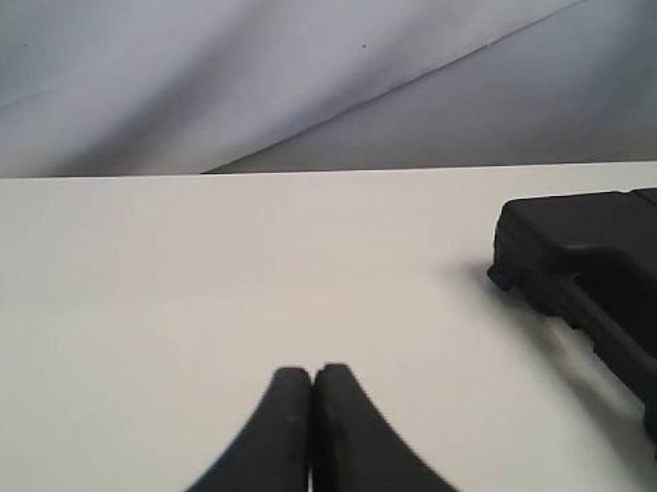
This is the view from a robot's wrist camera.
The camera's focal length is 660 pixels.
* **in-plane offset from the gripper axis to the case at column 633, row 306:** right 20.5 centimeters / down 10.2 centimeters
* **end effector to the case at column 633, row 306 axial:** 28.7 centimeters
